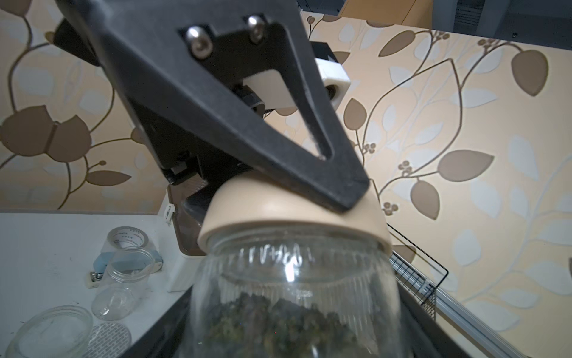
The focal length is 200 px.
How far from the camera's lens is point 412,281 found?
1.452 ft

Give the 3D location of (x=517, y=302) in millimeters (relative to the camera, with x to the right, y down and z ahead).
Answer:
(427, 223, 376)

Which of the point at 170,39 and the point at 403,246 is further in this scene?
the point at 403,246

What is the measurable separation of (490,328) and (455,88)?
48.7cm

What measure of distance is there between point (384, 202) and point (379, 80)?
0.34 metres

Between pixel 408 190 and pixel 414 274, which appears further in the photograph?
pixel 408 190

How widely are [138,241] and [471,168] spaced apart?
0.92m

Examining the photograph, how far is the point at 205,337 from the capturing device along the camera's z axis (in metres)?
0.06

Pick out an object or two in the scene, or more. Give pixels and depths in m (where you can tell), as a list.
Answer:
- dotted lid [105, 338]: 0.408 m
- clear glass jar [294, 279]

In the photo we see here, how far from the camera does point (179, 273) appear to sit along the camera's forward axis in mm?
543

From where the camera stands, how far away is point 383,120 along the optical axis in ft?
1.88

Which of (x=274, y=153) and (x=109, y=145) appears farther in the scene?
(x=109, y=145)

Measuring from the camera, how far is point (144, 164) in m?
0.75

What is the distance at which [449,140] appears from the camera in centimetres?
47.6

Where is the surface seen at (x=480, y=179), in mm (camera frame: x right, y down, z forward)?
(411, 8, 432)

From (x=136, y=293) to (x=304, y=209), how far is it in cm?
59.9

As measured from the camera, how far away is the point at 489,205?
41.8cm

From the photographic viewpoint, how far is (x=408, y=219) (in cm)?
49.1
